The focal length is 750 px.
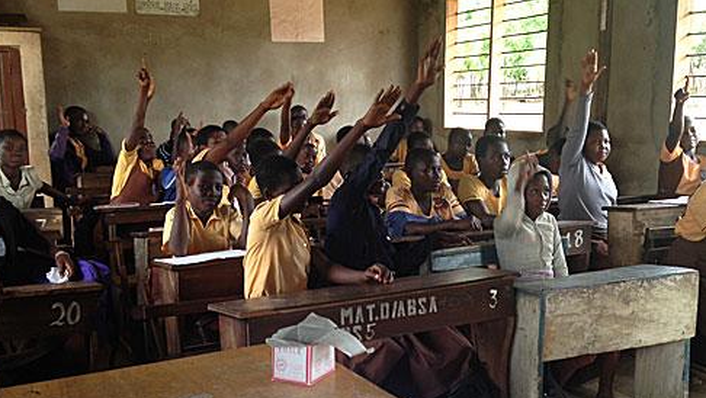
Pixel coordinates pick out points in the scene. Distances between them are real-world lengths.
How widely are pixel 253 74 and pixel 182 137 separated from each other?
10.7 feet

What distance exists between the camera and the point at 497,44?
9112mm

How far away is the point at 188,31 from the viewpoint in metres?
9.33

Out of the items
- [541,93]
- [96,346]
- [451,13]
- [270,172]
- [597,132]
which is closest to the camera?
[270,172]

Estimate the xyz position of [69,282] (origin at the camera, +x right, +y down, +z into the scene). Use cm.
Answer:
(-117, 34, 309)

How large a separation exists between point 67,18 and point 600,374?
7319mm

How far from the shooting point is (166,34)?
363 inches

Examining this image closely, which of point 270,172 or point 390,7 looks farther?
point 390,7

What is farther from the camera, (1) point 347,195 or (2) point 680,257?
(2) point 680,257

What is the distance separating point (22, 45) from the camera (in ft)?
26.4

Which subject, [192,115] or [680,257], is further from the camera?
[192,115]

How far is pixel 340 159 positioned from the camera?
287cm

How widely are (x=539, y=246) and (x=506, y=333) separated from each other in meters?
0.62

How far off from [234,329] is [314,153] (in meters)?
4.22

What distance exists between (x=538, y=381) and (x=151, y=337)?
6.78 feet

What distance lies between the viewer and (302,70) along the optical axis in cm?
1014

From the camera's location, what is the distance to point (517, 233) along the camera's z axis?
3.52 meters

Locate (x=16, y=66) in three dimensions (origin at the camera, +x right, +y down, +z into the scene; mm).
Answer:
(-3543, -1399, 7986)

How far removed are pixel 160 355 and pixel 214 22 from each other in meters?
6.41

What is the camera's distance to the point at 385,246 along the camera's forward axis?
3357 millimetres

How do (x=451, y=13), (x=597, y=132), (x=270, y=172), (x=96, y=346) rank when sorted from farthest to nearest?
(x=451, y=13) → (x=597, y=132) → (x=96, y=346) → (x=270, y=172)

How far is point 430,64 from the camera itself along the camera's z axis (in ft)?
10.7

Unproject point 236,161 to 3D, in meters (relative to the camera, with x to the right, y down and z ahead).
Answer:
(-0.89, -0.28, 5.73)
